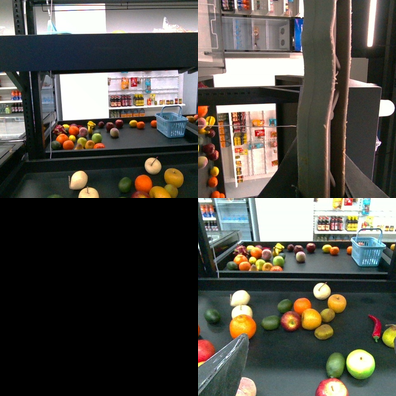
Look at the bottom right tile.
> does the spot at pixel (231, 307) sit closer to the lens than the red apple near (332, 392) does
no
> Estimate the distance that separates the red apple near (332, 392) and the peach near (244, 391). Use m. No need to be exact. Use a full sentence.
A string stretched from the red apple near (332, 392) to the peach near (244, 391) would measure 0.22 meters.
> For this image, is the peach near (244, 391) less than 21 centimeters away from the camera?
no
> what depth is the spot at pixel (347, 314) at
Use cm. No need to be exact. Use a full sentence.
Along the camera's viewing axis, the spot at pixel (347, 314) is 80 centimeters out.
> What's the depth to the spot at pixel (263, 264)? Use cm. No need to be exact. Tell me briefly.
The depth of the spot at pixel (263, 264) is 127 centimeters.
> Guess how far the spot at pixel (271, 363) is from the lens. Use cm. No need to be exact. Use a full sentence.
The spot at pixel (271, 363) is at a depth of 59 centimeters.
